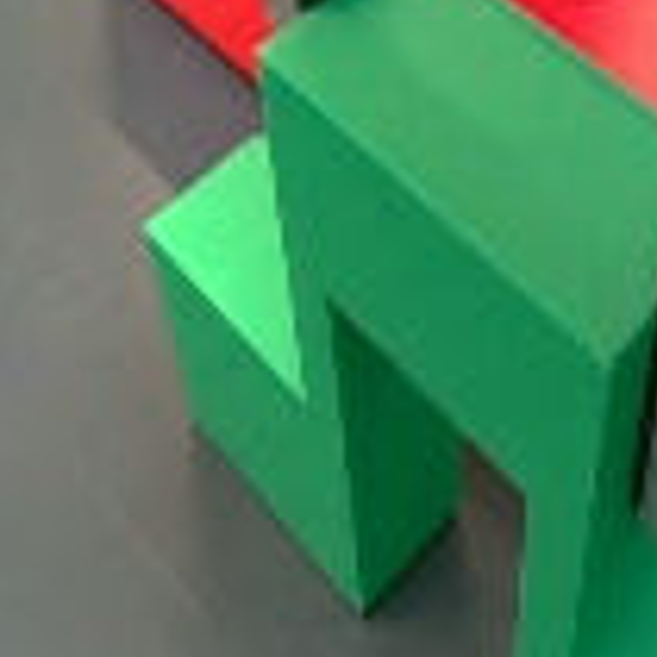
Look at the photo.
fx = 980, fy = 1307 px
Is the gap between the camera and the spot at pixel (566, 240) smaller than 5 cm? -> No.
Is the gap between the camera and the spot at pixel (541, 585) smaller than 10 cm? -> No.
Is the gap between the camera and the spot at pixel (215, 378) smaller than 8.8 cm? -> No.
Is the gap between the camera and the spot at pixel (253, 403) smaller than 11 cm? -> No.
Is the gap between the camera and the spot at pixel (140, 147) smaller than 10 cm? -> No.
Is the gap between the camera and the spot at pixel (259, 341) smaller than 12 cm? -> No.
